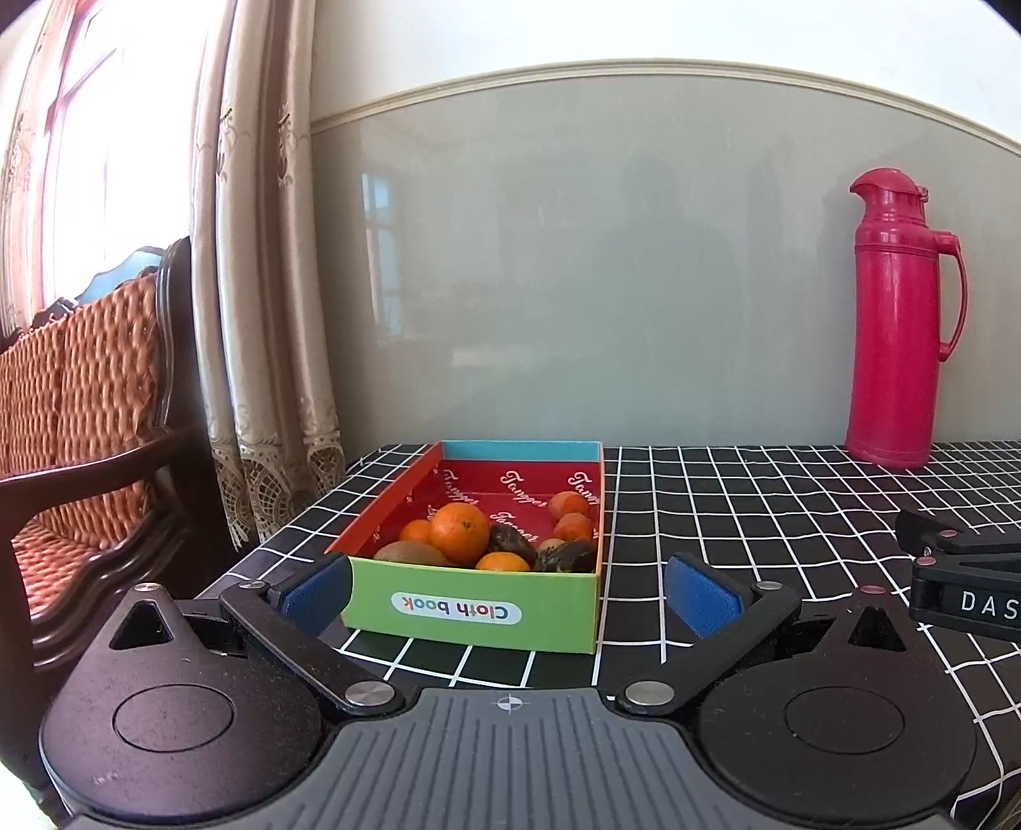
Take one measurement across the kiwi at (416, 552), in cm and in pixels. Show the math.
Real span ≈ 4.2 cm
Endpoints: (380, 549), (443, 555)
Span in the image = √((443 − 380)² + (555 − 549)²) = 63 px
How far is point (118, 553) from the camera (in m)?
0.543
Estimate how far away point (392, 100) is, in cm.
59.9
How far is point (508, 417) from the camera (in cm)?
70.1
